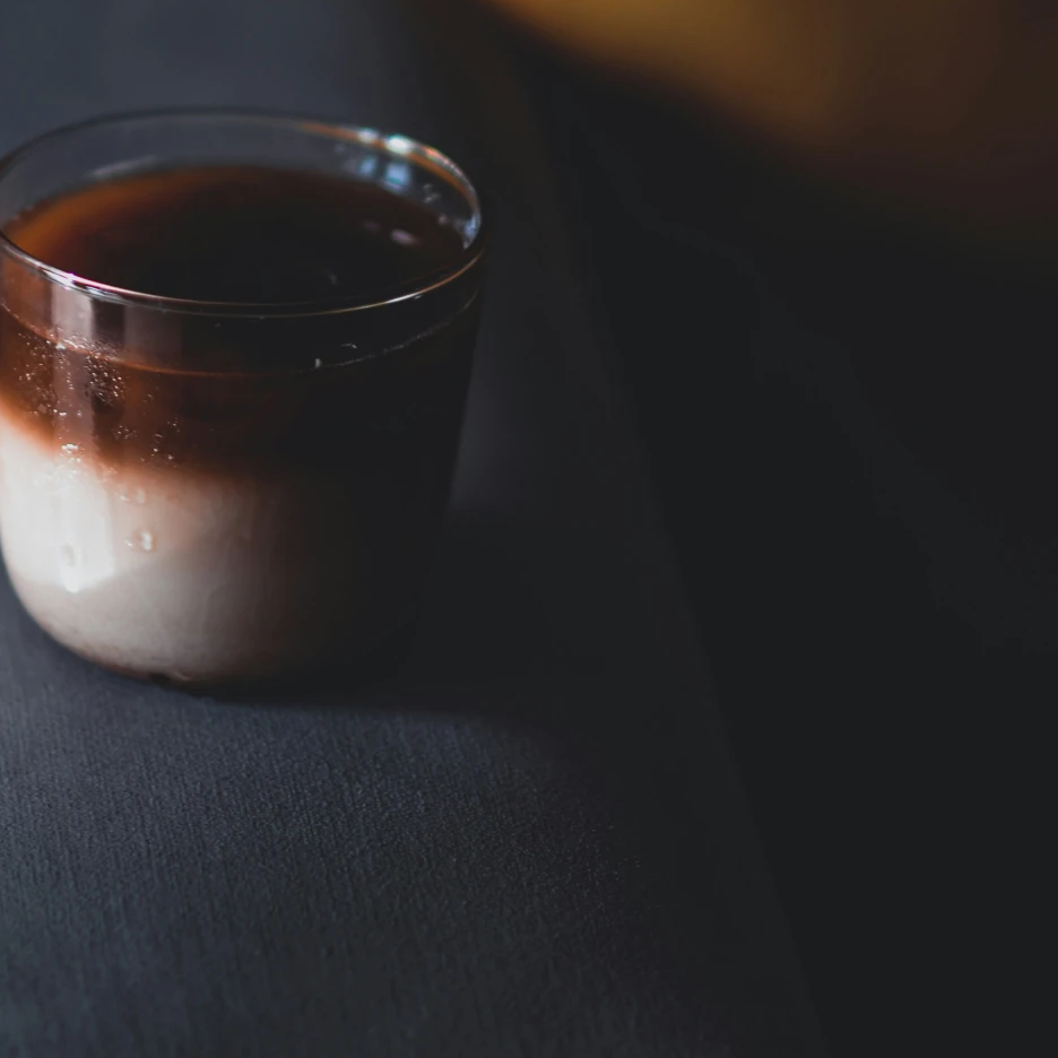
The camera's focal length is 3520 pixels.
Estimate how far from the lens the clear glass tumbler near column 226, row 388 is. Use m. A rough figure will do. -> ~0.55m
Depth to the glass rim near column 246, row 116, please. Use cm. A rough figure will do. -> ~62cm
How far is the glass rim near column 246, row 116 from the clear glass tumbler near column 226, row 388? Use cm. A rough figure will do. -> ~8cm
